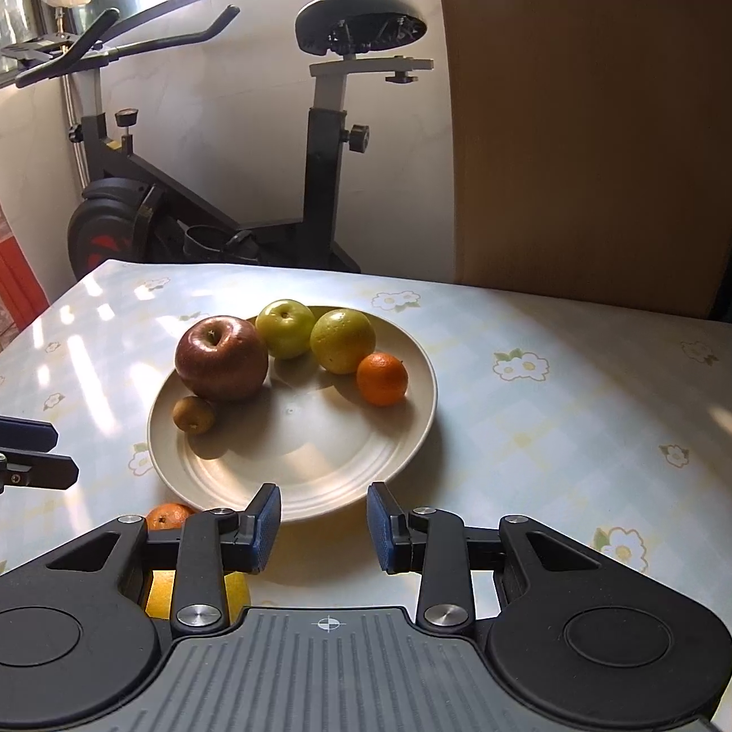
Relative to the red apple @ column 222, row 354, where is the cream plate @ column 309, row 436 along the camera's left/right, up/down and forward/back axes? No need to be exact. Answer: right: 0.06 m, then down: 0.05 m, then forward: 0.01 m
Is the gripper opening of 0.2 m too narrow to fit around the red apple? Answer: no
